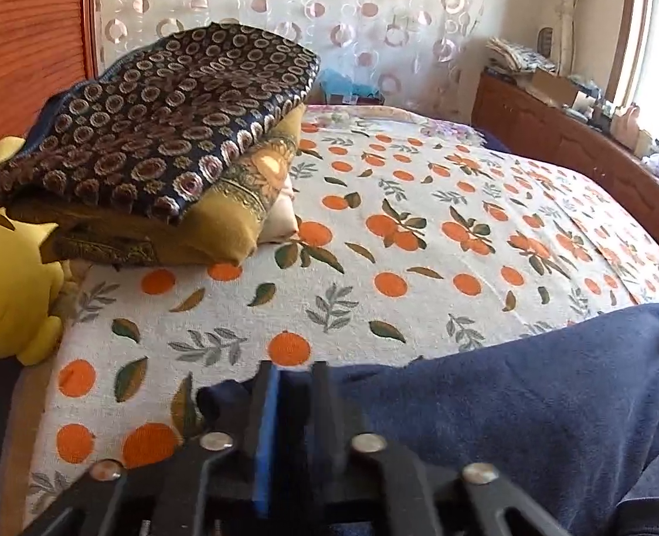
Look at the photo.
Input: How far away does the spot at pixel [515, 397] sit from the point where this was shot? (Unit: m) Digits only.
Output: 0.143
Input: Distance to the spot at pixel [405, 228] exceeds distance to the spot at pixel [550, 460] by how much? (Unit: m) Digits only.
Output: 0.138
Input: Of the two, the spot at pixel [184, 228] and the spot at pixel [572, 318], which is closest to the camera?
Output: spot at pixel [184, 228]
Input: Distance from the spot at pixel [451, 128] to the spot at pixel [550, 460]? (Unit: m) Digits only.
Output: 1.510
